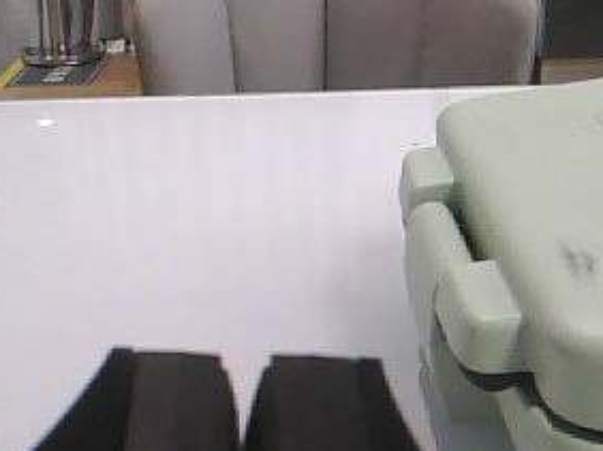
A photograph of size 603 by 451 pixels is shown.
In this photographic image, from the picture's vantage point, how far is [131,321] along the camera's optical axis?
554 mm

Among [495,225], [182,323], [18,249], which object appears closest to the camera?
[495,225]

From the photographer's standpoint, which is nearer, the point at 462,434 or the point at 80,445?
the point at 80,445

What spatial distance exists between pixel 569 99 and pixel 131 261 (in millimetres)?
267

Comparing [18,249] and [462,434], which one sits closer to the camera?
[462,434]

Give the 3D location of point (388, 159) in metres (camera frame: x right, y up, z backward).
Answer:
(0.063, 0.049, -0.767)

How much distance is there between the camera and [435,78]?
4.332ft

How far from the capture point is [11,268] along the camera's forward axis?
2.025 ft

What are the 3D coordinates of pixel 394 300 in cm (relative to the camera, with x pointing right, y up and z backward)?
(5.0, -4.0, -56.8)

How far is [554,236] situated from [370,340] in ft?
0.504

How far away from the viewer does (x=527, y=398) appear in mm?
368

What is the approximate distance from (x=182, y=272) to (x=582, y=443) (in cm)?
30.9

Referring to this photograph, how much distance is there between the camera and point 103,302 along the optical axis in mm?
575

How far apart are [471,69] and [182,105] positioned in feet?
1.652

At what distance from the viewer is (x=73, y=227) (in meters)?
0.671

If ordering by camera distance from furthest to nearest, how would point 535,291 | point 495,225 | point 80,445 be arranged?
point 495,225, point 535,291, point 80,445

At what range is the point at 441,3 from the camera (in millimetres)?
1300

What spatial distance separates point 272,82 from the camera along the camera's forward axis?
136.1 centimetres

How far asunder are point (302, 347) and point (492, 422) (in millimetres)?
111

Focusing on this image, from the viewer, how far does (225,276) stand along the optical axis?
1.964ft

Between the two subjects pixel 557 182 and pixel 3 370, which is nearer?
pixel 557 182

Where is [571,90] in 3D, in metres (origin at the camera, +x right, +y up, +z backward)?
(0.135, 0.068, -0.532)
